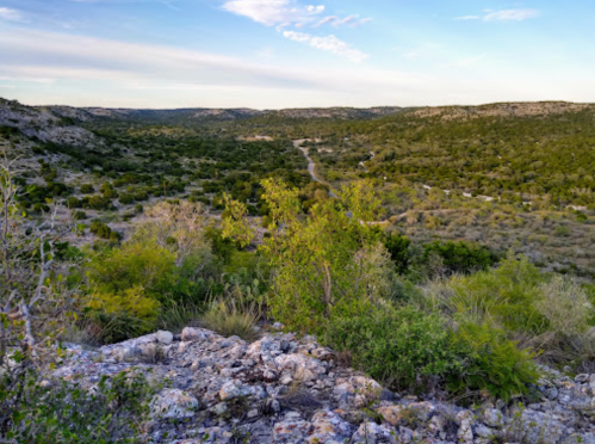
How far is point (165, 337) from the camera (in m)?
4.762
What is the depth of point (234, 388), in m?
3.430
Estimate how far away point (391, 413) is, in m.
3.121
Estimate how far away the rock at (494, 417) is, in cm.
315.6
